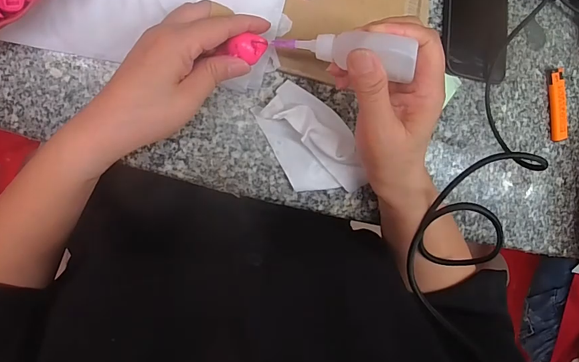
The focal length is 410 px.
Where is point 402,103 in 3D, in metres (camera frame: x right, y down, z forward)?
(0.071, -0.047, 0.248)

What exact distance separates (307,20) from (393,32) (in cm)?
9.8

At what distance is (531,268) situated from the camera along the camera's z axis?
0.854 metres

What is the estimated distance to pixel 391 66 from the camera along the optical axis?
0.232 m

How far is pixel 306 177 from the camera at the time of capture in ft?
1.114

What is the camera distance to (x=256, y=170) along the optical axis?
333 mm

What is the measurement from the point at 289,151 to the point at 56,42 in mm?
208

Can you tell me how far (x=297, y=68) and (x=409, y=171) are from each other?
0.396 ft

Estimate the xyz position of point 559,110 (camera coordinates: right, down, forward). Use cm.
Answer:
(31.1, -6.7, 38.9)

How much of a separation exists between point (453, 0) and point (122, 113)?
0.301 m

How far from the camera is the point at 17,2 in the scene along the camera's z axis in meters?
0.224

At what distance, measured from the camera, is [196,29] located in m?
0.232

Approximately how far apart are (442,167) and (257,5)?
22.4cm

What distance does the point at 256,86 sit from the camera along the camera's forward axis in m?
0.309

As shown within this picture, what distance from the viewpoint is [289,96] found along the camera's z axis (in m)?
0.318

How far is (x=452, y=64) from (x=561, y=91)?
6.50 inches

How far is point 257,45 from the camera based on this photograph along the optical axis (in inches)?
10.47

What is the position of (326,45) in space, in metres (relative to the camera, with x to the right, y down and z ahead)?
(0.025, -0.083, 0.245)
